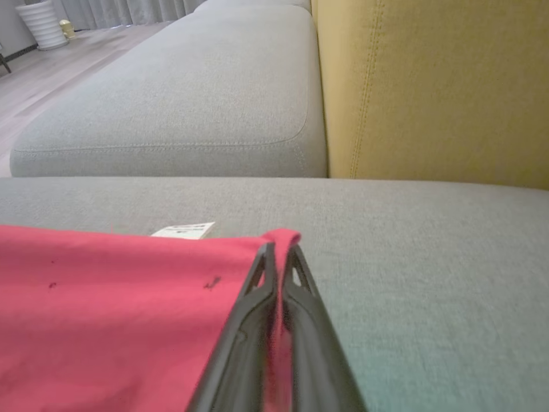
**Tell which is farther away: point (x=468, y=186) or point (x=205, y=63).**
point (x=205, y=63)

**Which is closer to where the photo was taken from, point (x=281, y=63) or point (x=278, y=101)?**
point (x=278, y=101)

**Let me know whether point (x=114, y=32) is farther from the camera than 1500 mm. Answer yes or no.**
yes

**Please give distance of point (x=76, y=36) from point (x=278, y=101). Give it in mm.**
approx. 3660 mm

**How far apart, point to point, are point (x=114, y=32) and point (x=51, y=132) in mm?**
approx. 3286 mm

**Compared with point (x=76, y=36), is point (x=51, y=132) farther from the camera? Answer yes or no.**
no

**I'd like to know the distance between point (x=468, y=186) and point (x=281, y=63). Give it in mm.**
approx. 478 mm

